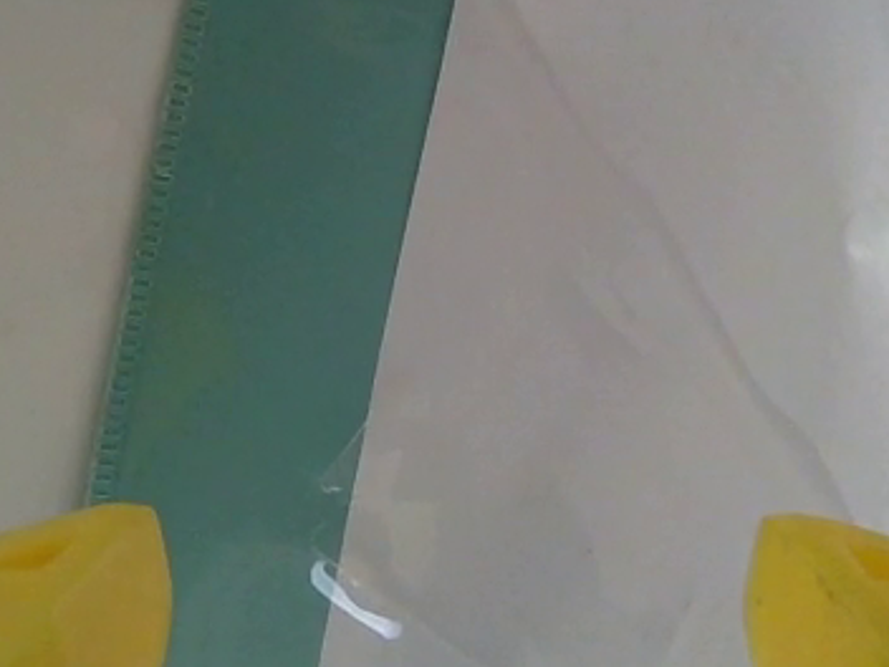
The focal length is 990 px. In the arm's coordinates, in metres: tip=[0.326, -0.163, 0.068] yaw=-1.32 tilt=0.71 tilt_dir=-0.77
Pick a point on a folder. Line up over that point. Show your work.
Folder: at (279, 233)
Spot straight below the gripper: (225, 406)
Gap right in the image: about 0.008 m
Gap up in the image: about 0.025 m
Image right, in the arm's axes = (cos(yaw), sin(yaw)) = (cos(-1.32), sin(-1.32)) = (0.248, -0.969)
Image up, in the arm's axes = (-sin(yaw), cos(yaw)) = (0.969, 0.248)
Move = gap right * image right + gap up * image up = 0.008 * (0.248, -0.969) + 0.025 * (0.969, 0.248) = (0.026, -0.002) m
Goal = tip + move = (0.326, -0.163) + (0.026, -0.002) = (0.352, -0.165) m
Length of the move = sqrt(0.026^2 + (-0.002)^2) = 0.026 m
Lined up to begin with (within 0.02 m)? 0.026 >= 0.02, so no
